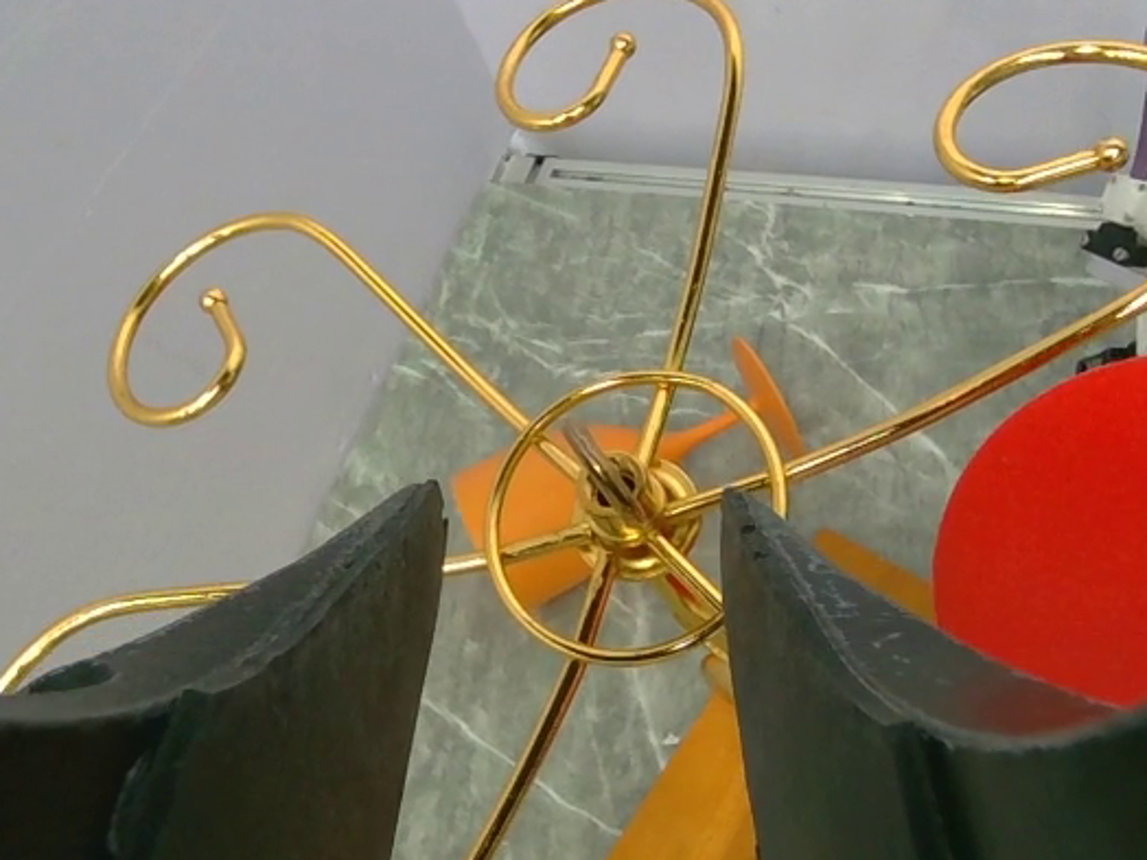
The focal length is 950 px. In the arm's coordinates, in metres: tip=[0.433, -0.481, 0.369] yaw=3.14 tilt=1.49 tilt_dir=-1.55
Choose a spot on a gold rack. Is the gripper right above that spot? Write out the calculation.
Gold rack: at (642, 515)
Going straight down, the gripper lands at: (632, 587)
Gap right in the picture ≈ 0.004 m
Gap up in the picture ≈ 0.011 m
Picture right, in the arm's axes = (cos(yaw), sin(yaw)) = (cos(3.14), sin(3.14)) = (-1.000, 0.002)
Picture up, in the arm's axes = (-sin(yaw), cos(yaw)) = (-0.002, -1.000)
Move = gap right * picture right + gap up * picture up = 0.004 * (-1.000, 0.002) + 0.011 * (-0.002, -1.000) = (-0.004, -0.011) m
New position = tip + move = (0.433, -0.481) + (-0.004, -0.011) = (0.429, -0.492) m
Length of the move = sqrt((-0.004)^2 + (-0.011)^2) = 0.012 m
Lined up (within 0.02 m)? 0.012 < 0.02, so yes
